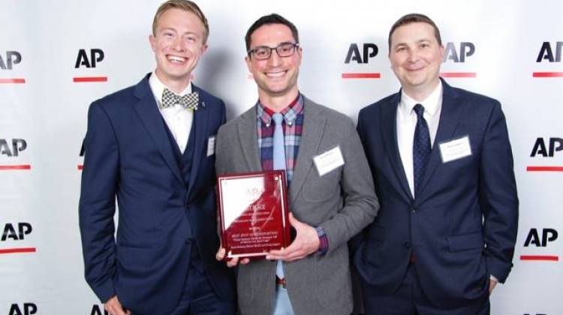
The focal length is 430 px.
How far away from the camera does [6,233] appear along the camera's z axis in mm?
2291

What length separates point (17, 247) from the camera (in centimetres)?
231

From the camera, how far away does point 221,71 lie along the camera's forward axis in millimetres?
2209

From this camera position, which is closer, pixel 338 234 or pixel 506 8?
pixel 338 234

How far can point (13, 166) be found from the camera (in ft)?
7.39

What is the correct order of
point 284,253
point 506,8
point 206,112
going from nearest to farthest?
point 284,253 < point 206,112 < point 506,8

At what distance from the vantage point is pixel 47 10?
217 cm

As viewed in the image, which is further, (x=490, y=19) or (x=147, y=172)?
(x=490, y=19)

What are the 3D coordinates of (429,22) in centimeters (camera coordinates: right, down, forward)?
(57, -52, 165)

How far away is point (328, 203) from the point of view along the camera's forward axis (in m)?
1.58

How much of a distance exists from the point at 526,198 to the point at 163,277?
1796 millimetres

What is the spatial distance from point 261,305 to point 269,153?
546 mm

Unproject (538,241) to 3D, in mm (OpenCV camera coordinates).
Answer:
(1319, 429, 2207)

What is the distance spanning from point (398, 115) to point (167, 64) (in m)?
0.94

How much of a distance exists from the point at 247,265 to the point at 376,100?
1.09 m

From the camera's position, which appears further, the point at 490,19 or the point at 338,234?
the point at 490,19

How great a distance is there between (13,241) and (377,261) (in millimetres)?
1911

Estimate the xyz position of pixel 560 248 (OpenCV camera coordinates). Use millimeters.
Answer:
(1424, 466, 2197)

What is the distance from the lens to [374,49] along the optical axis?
2.15m

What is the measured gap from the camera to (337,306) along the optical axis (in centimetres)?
155

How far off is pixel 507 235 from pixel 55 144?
2.16 meters

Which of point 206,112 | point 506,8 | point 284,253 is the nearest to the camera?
point 284,253

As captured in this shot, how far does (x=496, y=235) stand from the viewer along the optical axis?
5.28 ft
